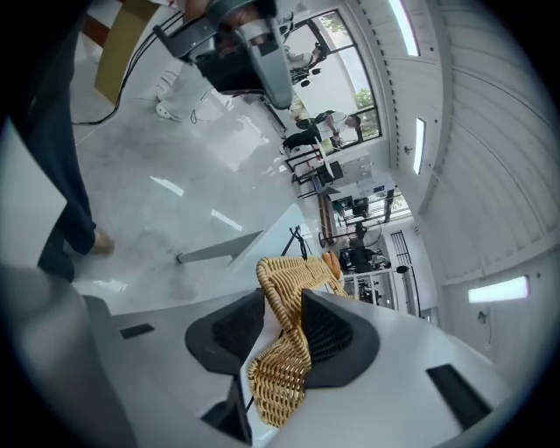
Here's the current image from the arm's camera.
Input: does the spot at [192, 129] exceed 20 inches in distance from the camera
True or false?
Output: true
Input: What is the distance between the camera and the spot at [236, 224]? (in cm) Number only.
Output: 120.4
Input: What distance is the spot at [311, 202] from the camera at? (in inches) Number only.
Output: 135.1
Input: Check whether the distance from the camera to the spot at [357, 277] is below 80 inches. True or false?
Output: false
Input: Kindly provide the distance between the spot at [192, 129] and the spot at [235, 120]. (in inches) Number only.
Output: 34.4
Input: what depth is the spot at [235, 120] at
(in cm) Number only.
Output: 155.2
